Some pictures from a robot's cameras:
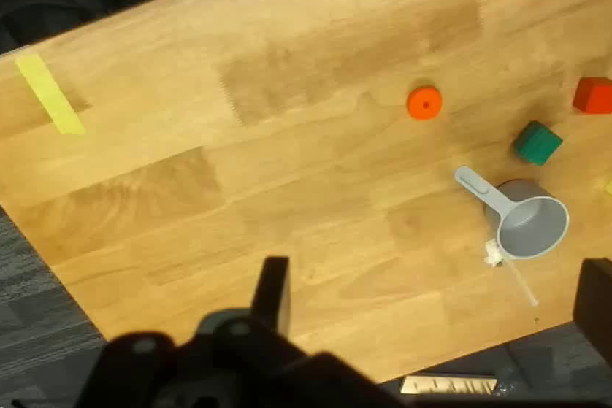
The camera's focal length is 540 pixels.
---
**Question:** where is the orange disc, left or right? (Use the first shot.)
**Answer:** right

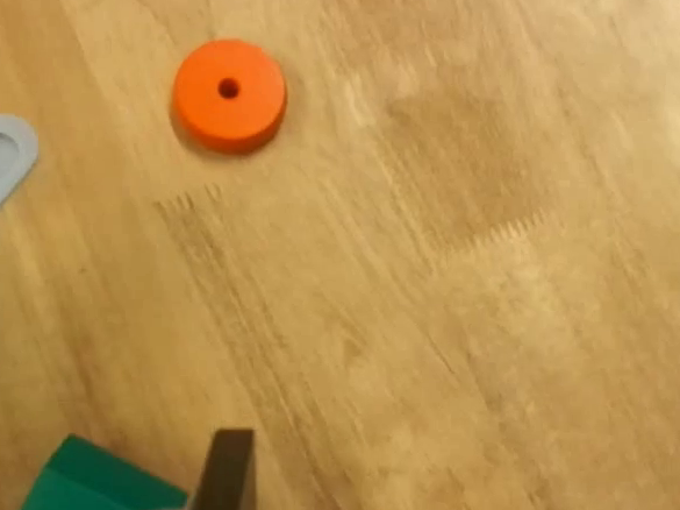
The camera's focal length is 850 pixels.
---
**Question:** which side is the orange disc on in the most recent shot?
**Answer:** left

